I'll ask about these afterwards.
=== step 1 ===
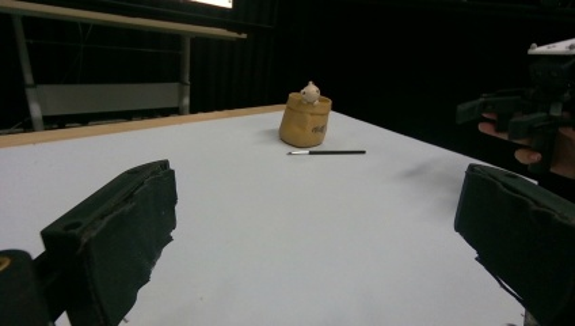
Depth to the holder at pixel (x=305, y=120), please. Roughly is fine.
48 centimeters

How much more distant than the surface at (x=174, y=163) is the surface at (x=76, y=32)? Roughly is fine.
124 centimeters

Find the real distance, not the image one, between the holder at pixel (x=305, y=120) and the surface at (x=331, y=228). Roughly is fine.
22 centimeters

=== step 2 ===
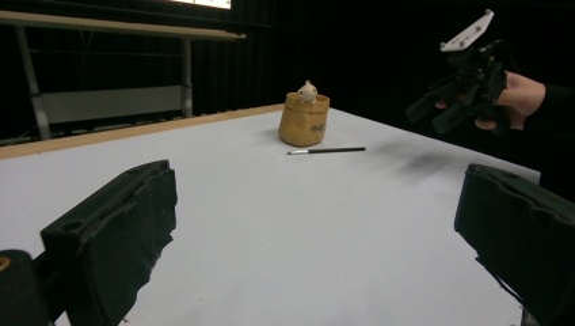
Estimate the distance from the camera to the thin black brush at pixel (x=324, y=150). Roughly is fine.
49 centimeters

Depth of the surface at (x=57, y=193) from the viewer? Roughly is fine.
30 centimeters

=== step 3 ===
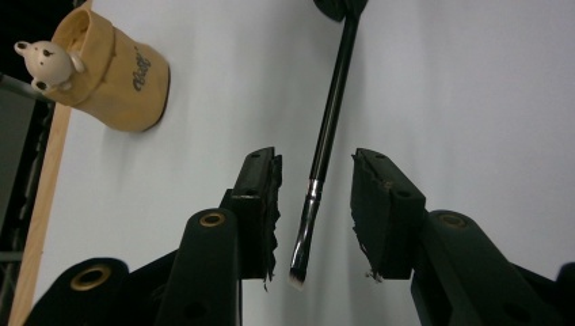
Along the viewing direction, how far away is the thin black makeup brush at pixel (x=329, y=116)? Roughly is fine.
11 centimeters

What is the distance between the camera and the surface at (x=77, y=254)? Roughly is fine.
29 centimeters

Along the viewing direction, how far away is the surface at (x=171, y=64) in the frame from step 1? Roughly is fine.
207 centimeters

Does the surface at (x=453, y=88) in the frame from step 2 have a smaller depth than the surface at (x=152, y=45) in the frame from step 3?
no

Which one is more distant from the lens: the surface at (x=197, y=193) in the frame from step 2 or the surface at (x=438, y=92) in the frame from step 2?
the surface at (x=438, y=92) in the frame from step 2

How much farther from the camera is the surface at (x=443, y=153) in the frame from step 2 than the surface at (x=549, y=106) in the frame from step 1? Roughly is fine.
21 centimeters

